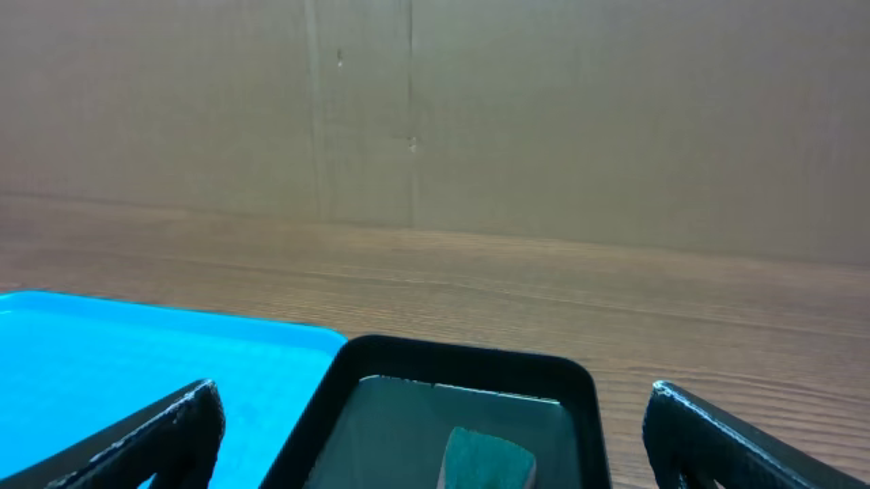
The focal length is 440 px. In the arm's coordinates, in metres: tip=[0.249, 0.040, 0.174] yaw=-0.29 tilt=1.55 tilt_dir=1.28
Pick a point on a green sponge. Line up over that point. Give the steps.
Green sponge: pixel (487, 462)
Where the gripper would land: below the image
Gap right in the image ~ 0.033 m
Gap up in the image ~ 0.107 m
Image right, in the arm's axes = (cos(yaw), sin(yaw)) = (cos(-0.29), sin(-0.29)) = (0.958, -0.286)
Image up, in the arm's axes = (-sin(yaw), cos(yaw)) = (0.286, 0.958)
Move = gap right * image right + gap up * image up = 0.033 * (0.958, -0.286) + 0.107 * (0.286, 0.958) = (0.062, 0.093) m
Goal = tip + move = (0.249, 0.040) + (0.062, 0.093) = (0.311, 0.133) m
Length of the move = sqrt(0.062**2 + 0.093**2) = 0.112 m
Already lined up (within 0.02 m)? 0.112 >= 0.02, so no
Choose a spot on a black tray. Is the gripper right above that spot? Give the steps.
Black tray: pixel (405, 389)
Where the gripper would land: below the image
Gap right in the image ~ -0.021 m
Gap up in the image ~ 0.195 m
Image right, in the arm's axes = (cos(yaw), sin(yaw)) = (cos(-0.29), sin(-0.29)) = (0.958, -0.286)
Image up, in the arm's axes = (-sin(yaw), cos(yaw)) = (0.286, 0.958)
Move = gap right * image right + gap up * image up = -0.021 * (0.958, -0.286) + 0.195 * (0.286, 0.958) = (0.036, 0.193) m
Goal = tip + move = (0.249, 0.040) + (0.036, 0.193) = (0.285, 0.233) m
Length of the move = sqrt(0.036**2 + 0.193**2) = 0.196 m
Lined up (within 0.02 m)? 0.196 >= 0.02, so no
